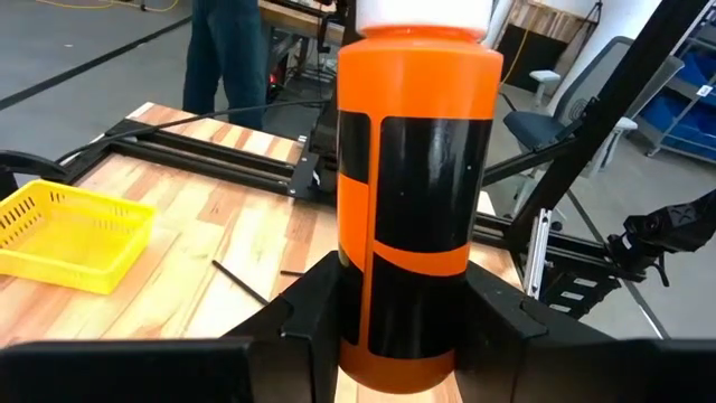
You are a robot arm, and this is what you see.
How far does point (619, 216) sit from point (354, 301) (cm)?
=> Close to 331.2 cm.
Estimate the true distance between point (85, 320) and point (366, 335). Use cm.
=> I'd say 43.3 cm.
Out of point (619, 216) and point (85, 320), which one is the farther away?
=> It's point (619, 216).
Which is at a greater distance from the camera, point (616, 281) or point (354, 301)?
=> Point (616, 281) lies farther out.
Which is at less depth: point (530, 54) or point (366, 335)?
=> Point (366, 335) sits closer.
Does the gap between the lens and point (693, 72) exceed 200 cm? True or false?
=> True
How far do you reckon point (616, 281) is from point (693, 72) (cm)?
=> They're about 429.0 cm apart.
